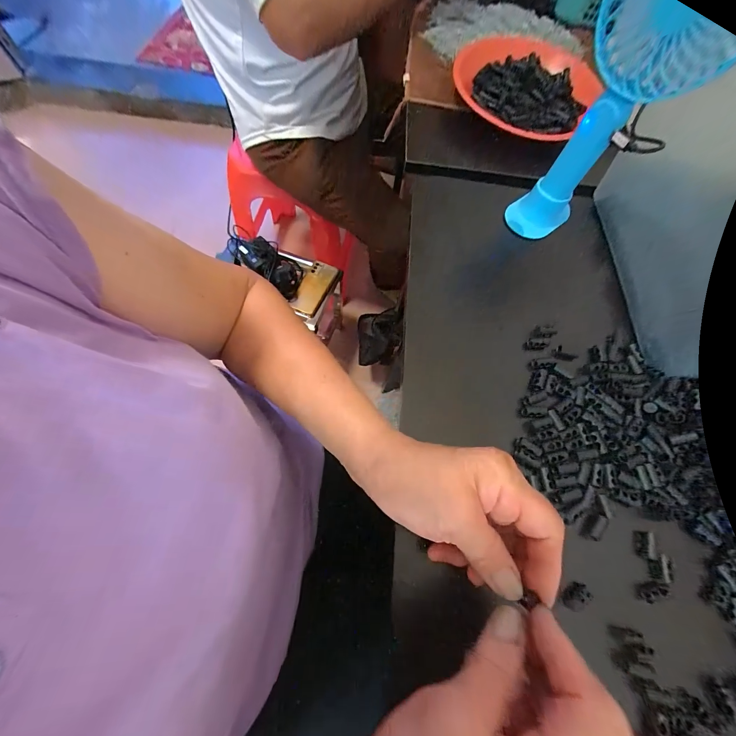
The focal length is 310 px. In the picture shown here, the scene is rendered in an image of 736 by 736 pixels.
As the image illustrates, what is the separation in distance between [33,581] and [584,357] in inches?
15.36

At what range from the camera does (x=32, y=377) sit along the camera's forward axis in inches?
5.07

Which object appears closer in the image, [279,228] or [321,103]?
[321,103]

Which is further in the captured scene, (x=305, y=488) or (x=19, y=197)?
(x=305, y=488)

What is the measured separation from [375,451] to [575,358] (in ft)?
0.72

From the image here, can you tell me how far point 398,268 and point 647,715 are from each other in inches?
35.51

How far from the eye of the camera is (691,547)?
0.775 ft

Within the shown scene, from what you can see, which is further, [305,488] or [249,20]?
[249,20]

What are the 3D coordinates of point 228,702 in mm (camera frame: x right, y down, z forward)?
(-83, 199, 186)

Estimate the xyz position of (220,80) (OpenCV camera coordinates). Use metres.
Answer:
(-0.267, -0.520, 0.564)

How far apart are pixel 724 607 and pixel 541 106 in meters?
0.56

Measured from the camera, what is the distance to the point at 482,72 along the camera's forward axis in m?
0.45

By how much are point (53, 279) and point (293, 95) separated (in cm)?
67.7

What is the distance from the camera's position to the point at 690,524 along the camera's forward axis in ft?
0.79

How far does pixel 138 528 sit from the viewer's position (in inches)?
6.03

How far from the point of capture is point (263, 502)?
0.22 meters

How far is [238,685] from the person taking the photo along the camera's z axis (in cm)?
19.3

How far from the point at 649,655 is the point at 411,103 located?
1.994 ft

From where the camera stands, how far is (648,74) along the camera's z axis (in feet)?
0.83

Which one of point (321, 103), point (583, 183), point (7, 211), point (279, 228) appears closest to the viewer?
point (7, 211)

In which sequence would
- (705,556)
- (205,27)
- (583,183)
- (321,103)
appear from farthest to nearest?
(321,103) > (205,27) > (583,183) > (705,556)

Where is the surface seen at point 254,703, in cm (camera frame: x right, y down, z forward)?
(-8.1, 24.1, 22.4)

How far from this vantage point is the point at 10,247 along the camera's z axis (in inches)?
5.08
